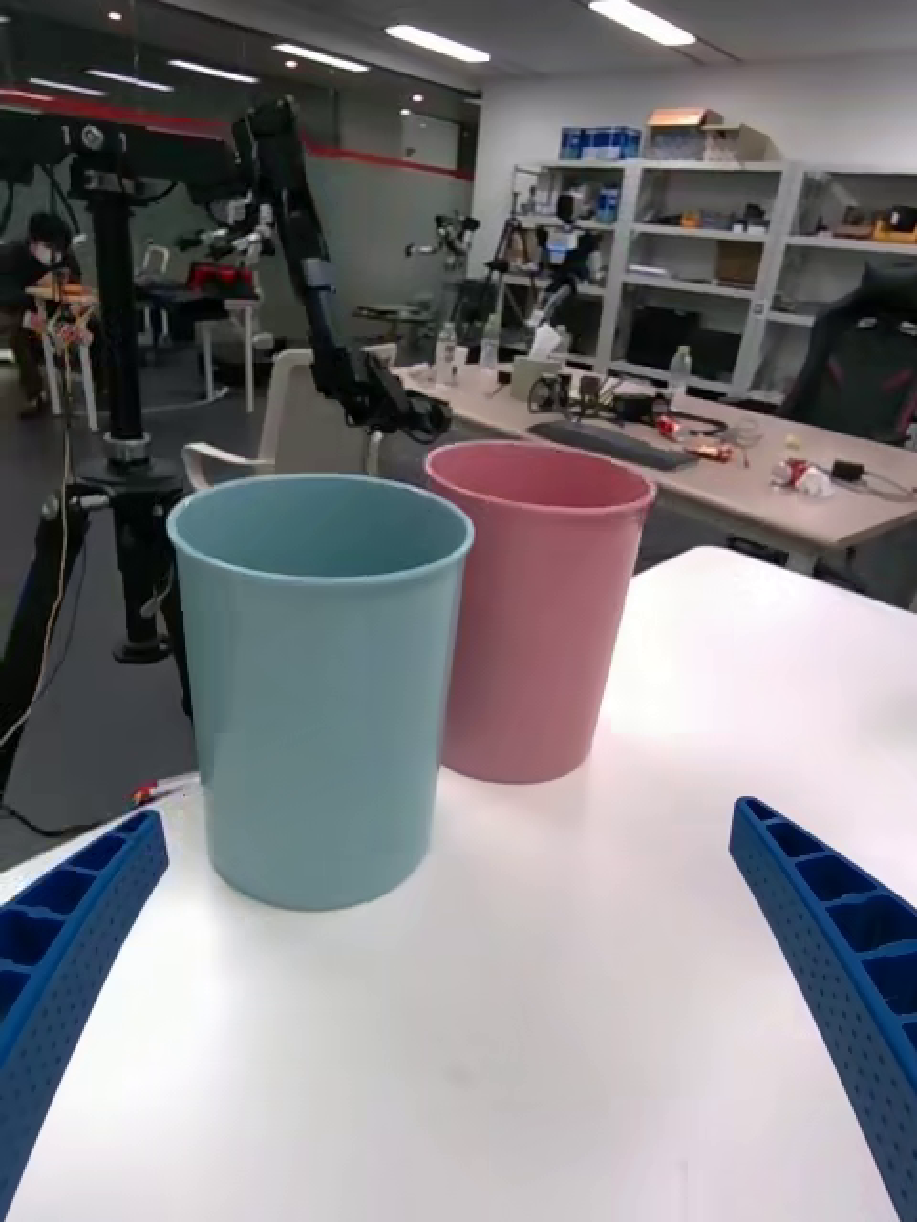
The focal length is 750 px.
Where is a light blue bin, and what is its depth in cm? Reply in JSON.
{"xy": [319, 652], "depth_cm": 35.8}
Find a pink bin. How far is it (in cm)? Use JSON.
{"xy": [553, 558], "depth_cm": 47.8}
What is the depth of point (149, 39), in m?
5.954
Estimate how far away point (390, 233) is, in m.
7.484
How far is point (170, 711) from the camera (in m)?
2.116
